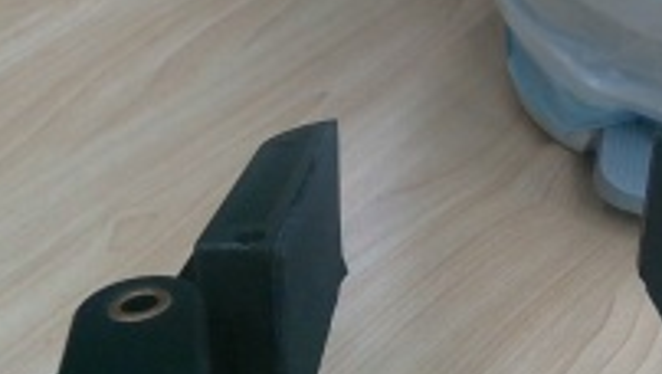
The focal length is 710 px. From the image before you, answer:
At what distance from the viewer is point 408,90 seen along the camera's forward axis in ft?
1.06

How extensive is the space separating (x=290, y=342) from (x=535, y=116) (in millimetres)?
238

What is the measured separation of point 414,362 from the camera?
0.25 m

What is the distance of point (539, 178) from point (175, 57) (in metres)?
0.17

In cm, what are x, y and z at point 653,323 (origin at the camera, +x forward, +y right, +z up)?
(25.5, 12.1, -5.1)

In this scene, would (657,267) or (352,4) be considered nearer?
(657,267)

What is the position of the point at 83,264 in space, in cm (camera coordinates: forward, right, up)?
(27.5, -8.9, -2.8)

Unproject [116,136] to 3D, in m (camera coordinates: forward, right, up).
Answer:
(0.309, -0.087, 0.021)

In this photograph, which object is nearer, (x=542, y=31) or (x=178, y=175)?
(x=542, y=31)

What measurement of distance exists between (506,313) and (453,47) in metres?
0.14

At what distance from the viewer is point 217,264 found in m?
0.08

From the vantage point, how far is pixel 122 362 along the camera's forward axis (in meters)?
0.07

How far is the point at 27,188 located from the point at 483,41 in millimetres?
209

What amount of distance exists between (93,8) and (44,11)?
0.02 m

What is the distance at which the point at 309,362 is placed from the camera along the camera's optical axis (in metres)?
0.09

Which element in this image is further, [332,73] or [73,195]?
[332,73]

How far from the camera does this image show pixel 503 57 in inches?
13.19

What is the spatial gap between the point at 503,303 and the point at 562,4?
0.11 meters

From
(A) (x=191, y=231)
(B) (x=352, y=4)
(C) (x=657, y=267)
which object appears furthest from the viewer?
(B) (x=352, y=4)

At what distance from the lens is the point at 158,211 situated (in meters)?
0.29

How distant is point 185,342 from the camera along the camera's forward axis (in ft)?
0.22

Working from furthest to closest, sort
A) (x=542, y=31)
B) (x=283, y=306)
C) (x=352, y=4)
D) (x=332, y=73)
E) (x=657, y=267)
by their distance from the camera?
1. (x=352, y=4)
2. (x=332, y=73)
3. (x=542, y=31)
4. (x=657, y=267)
5. (x=283, y=306)

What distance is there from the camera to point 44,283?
271mm
